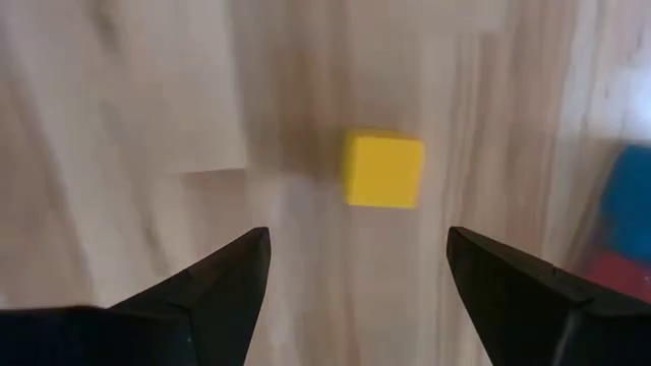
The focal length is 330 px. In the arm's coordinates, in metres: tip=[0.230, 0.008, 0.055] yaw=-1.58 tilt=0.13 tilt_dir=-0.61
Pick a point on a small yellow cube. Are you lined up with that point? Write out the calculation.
Small yellow cube: at (383, 170)
Going straight down, the gripper lands at: (351, 208)
Gap right in the image: about 0.014 m
Gap up in the image: about 0.016 m
Image right, in the arm's axes = (cos(yaw), sin(yaw)) = (cos(-1.58), sin(-1.58)) = (-0.009, -1.000)
Image up, in the arm's axes = (-sin(yaw), cos(yaw)) = (1.000, -0.009)
Move = gap right * image right + gap up * image up = 0.014 * (-0.009, -1.000) + 0.016 * (1.000, -0.009) = (0.016, -0.014) m
New position = tip + move = (0.230, 0.008) + (0.016, -0.014) = (0.246, -0.006) m
Length of the move = sqrt(0.016^2 + (-0.014)^2) = 0.021 m
Lined up (within 0.02 m)? 0.021 >= 0.02, so no
